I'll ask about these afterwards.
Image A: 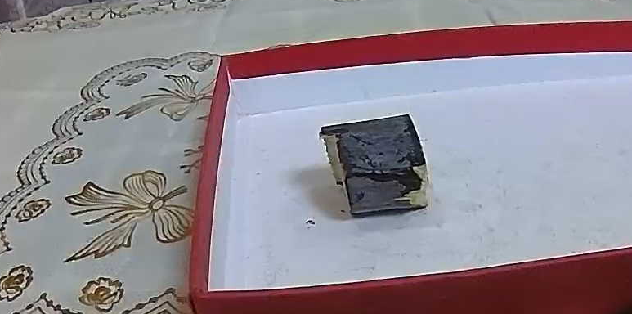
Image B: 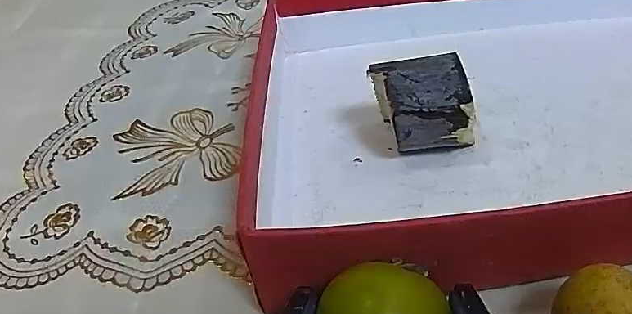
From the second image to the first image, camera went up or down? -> Up.
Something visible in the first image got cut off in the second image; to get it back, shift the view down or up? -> Up.
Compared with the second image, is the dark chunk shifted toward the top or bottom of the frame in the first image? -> Bottom.
